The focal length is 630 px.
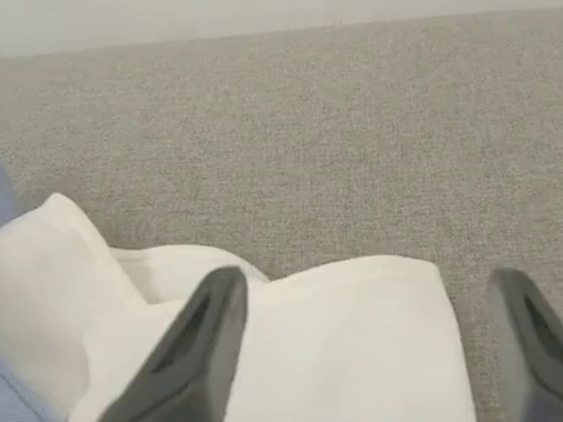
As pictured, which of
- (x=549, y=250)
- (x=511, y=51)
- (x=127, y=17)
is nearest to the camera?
(x=549, y=250)

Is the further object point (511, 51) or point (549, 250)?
point (511, 51)

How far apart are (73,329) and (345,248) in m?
0.106

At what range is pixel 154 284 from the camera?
25.5 centimetres

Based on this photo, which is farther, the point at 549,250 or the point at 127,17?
the point at 127,17

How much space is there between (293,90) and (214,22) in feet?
0.850

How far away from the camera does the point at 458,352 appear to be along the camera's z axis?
0.203 metres

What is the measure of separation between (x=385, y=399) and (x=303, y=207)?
110mm

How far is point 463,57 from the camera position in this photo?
0.368 metres

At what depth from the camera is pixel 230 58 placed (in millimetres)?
419

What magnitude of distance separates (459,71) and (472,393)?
21.0cm

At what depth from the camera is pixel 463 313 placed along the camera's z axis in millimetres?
229

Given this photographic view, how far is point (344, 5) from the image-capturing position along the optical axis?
57.0 cm

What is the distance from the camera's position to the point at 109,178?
325 millimetres

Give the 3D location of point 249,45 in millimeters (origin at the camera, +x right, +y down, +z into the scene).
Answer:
(-21, -112, 434)

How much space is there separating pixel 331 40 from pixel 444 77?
0.309 feet

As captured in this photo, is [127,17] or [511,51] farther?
[127,17]

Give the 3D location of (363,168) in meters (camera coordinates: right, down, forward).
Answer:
(0.039, -0.020, 0.299)

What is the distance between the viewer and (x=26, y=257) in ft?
0.799

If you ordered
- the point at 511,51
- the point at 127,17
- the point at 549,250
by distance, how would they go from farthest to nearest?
the point at 127,17 > the point at 511,51 > the point at 549,250

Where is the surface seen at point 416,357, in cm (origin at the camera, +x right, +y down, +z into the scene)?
(4.4, 4.8, 20.4)

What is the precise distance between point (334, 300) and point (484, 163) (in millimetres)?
115

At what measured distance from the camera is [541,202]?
0.863ft
